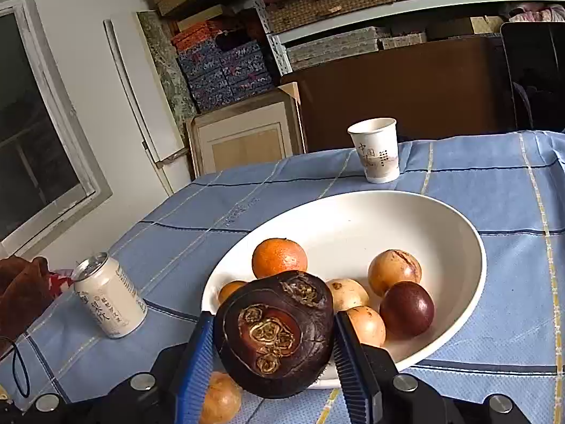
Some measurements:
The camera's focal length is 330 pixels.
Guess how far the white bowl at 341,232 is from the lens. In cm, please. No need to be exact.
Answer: It's roughly 37 cm from the lens.
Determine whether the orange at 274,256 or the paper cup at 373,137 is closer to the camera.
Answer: The orange is nearer the lens.
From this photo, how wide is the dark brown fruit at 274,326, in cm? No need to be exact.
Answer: Maybe 4 cm.
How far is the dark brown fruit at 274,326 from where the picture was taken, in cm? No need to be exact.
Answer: I'd say 11 cm.
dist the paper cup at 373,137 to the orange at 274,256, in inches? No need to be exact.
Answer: Around 10 in, point to point.
